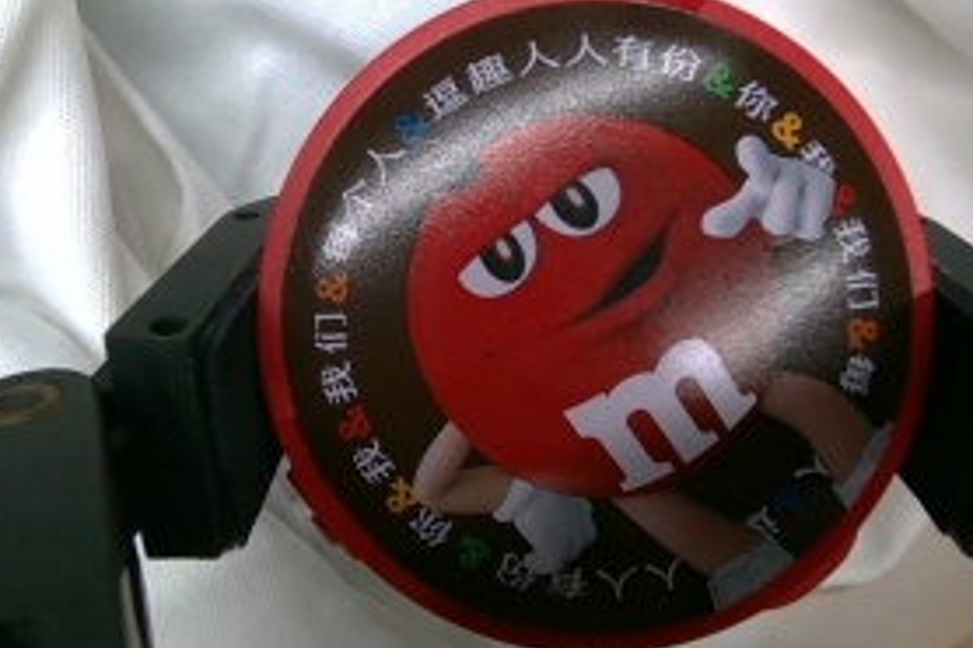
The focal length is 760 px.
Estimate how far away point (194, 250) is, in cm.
8.6
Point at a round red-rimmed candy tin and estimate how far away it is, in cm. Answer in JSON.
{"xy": [596, 302], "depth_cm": 7.3}
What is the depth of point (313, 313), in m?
0.074
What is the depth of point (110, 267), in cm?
12.7
